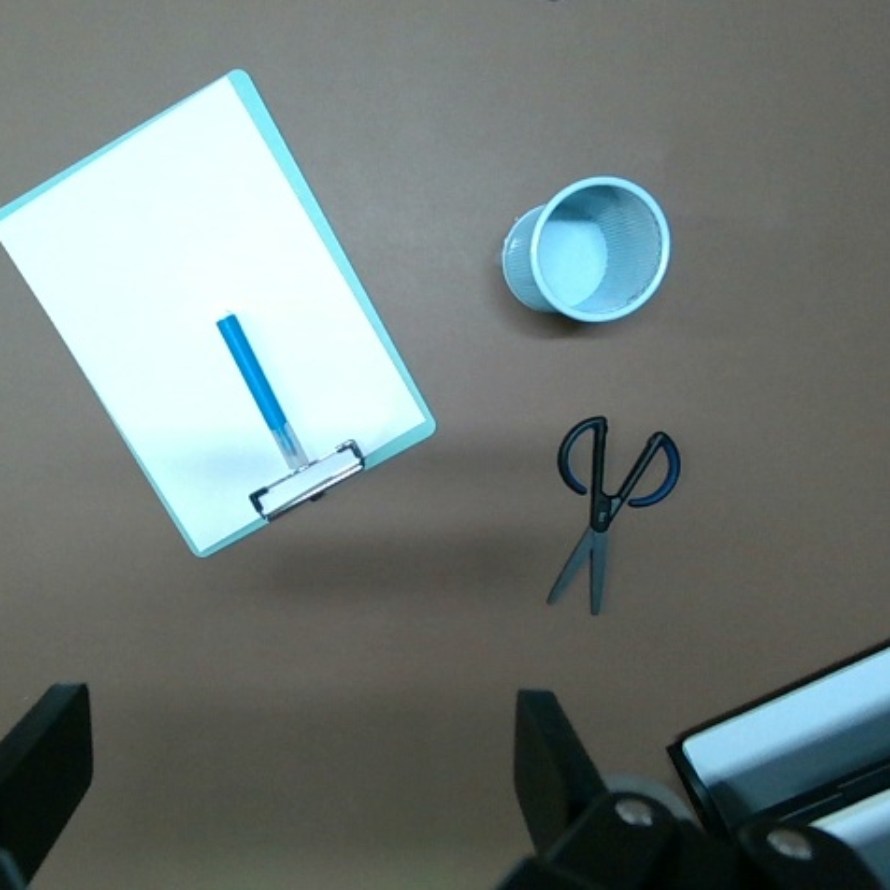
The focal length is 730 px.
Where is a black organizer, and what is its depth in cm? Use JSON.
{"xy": [840, 739], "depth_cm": 59.3}
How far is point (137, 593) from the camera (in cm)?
59.6
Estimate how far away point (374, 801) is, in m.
0.63
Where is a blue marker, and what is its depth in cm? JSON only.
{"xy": [258, 389], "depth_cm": 55.5}
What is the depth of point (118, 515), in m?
0.59
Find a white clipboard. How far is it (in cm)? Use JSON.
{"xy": [167, 257], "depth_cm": 55.1}
